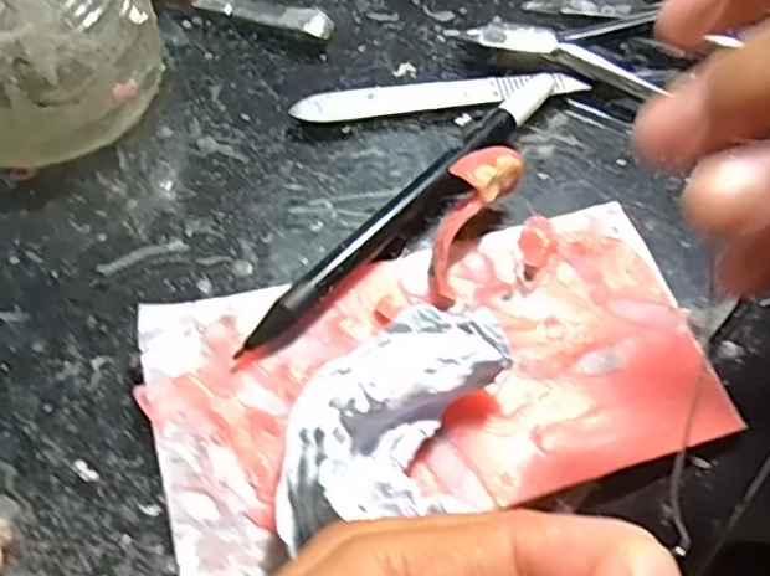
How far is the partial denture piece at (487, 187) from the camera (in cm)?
21.0
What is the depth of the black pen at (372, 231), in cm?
21.6
